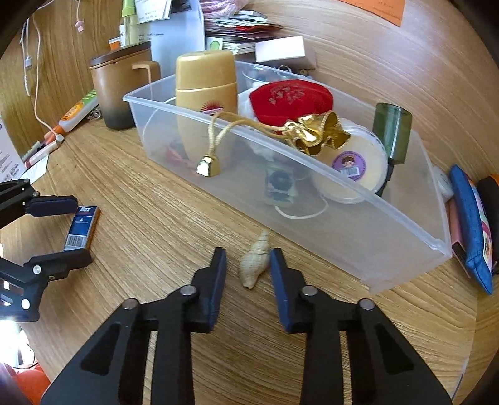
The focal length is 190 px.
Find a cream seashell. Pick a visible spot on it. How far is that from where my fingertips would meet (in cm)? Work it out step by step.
Where the fingertips would meet: at (248, 259), depth ≈ 12.9 cm
Cream seashell: at (253, 263), depth ≈ 11.8 cm
Forward = object depth - fingertip depth = 11.8 - 12.9 = -1.1 cm
Right of the fingertips ≈ 0.3 cm
Down from the fingertips ≈ 0.0 cm
Total distance = √(forward² + right² + down²) = √((-1.1)² + 0.3² + 0.0²) = 1.1 cm
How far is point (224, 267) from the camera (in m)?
0.110
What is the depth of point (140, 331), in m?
0.057
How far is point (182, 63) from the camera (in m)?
0.091
